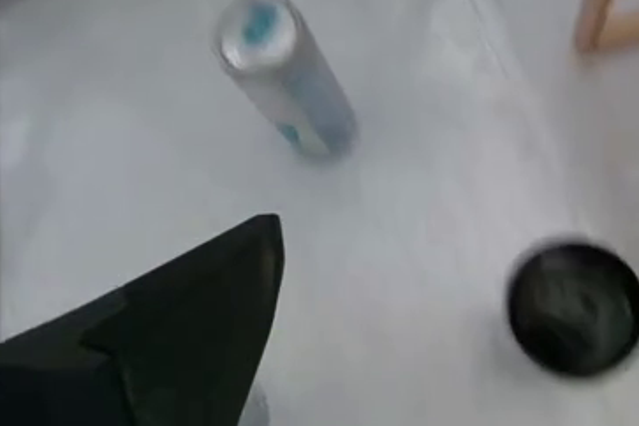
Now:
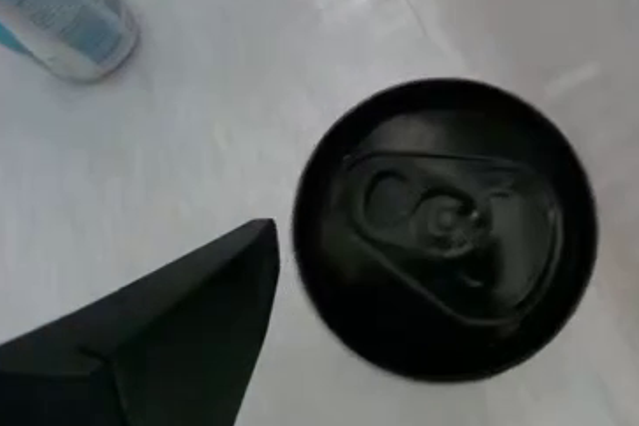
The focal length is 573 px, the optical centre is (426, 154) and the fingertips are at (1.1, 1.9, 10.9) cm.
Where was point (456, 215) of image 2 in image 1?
[582, 305]
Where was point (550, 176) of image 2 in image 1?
[628, 294]
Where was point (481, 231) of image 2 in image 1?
[594, 316]
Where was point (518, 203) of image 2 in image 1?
[611, 304]
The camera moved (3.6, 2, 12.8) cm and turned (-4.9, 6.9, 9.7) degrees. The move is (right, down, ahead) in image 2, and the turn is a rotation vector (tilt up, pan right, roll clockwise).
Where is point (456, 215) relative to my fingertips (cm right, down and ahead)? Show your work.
In image 1: (582, 305)
Lens distortion: too large to triangulate
Estimated depth ~ 10.5 cm
Right of the camera = (x - centre x) * depth / focal length = (456 - 426) * 10.5 / 573 = 0.5 cm
Down from the camera = (y - centre y) * depth / focal length = (215 - 154) * 10.5 / 573 = 1.1 cm
Offset = (right, down, depth) - fingertips = (0.5, 1.1, 10.5) - (1.1, 1.9, 10.9) = (-0.6, -0.8, -0.4) cm
If I closed now, would that point be between the fingertips? yes
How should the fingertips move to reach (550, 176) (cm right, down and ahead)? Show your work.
In image 1: (628, 294)
Lens distortion: small, but there's too little parallax to triangulate reliably
Estimated depth ~ 10.4 cm
Right of the camera = (x - centre x) * depth / focal length = (550 - 426) * 10.4 / 573 = 2.3 cm
Down from the camera = (y - centre y) * depth / focal length = (176 - 154) * 10.4 / 573 = 0.4 cm
Offset = (right, down, depth) - fingertips = (2.3, 0.4, 10.4) - (1.1, 1.9, 10.9) = (1.2, -1.5, -0.5) cm
If I closed now, would that point be between the fingertips? maybe
